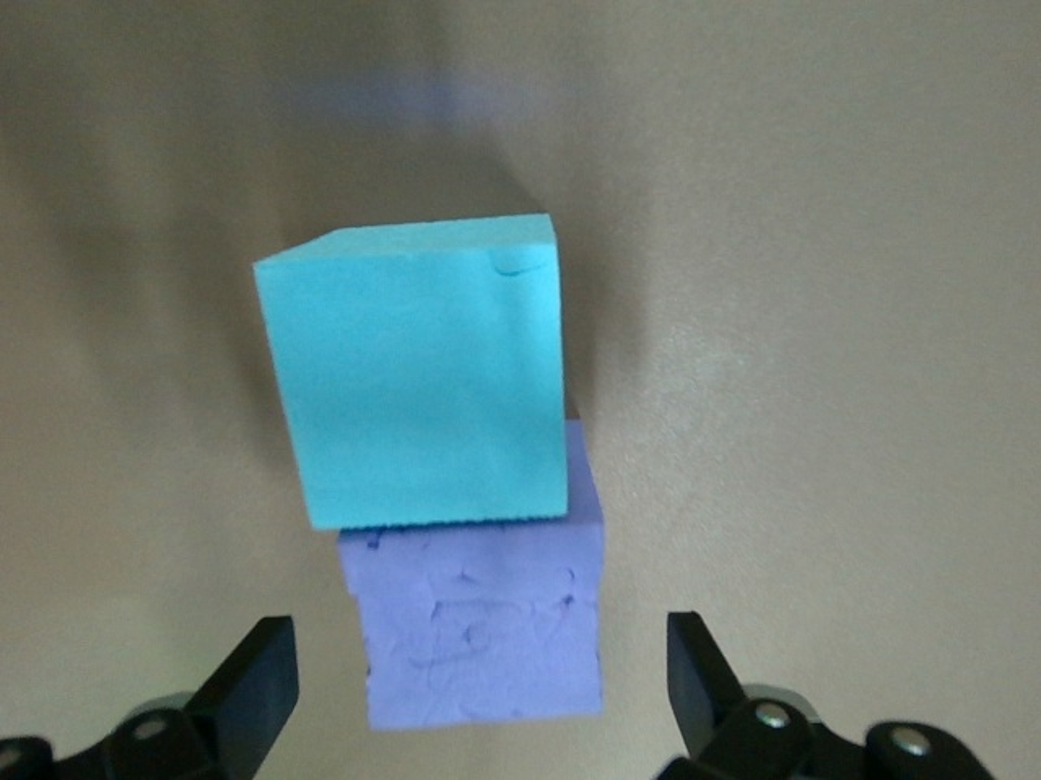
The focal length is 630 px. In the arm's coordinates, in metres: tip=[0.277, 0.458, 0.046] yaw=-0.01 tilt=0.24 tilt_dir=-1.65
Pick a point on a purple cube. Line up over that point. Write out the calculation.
Purple cube: at (477, 616)
Where the gripper would land: (483, 621)
Error right in the image ≈ 0.000 m
Error up in the image ≈ 0.010 m
Image right, in the arm's axes = (cos(yaw), sin(yaw)) = (cos(-0.01), sin(-0.01)) = (1.000, -0.010)
Image up, in the arm's axes = (-sin(yaw), cos(yaw)) = (0.010, 1.000)
Move = error right · image right + error up · image up = 0.000 · (1.000, -0.010) + 0.010 · (0.010, 1.000) = (0.000, 0.010) m
New position = tip + move = (0.277, 0.458) + (0.000, 0.010) = (0.277, 0.468) m
Distance to move = √(0.000² + 0.010²) = 0.010 m
Lined up to begin with (within 0.02 m)? 0.010 < 0.02, so yes
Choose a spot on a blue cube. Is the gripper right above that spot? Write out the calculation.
Blue cube: at (415, 374)
Where the gripper would land: (483, 621)
Error right in the image ≈ -0.011 m
Error up in the image ≈ 0.071 m
Image right, in the arm's axes = (cos(yaw), sin(yaw)) = (cos(-0.01), sin(-0.01)) = (1.000, -0.010)
Image up, in the arm's axes = (-sin(yaw), cos(yaw)) = (0.010, 1.000)
Move = error right · image right + error up · image up = -0.011 · (1.000, -0.010) + 0.071 · (0.010, 1.000) = (-0.010, 0.071) m
New position = tip + move = (0.277, 0.458) + (-0.010, 0.071) = (0.267, 0.529) m
Distance to move = √((-0.010)² + 0.071²) = 0.072 m
Lined up (within 0.02 m)? 0.072 ≥ 0.02, so no
